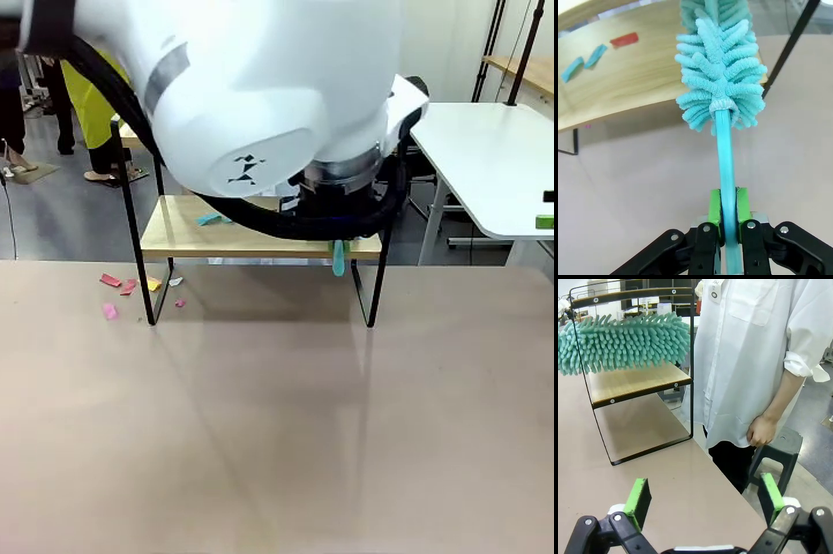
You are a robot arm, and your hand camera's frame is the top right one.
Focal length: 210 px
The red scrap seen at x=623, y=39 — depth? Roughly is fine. 0.30 meters
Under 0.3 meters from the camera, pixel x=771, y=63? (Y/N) N
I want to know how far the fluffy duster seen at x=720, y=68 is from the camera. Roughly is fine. 0.12 meters
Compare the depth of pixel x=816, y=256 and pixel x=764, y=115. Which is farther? pixel x=764, y=115
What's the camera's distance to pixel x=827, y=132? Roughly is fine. 0.40 meters
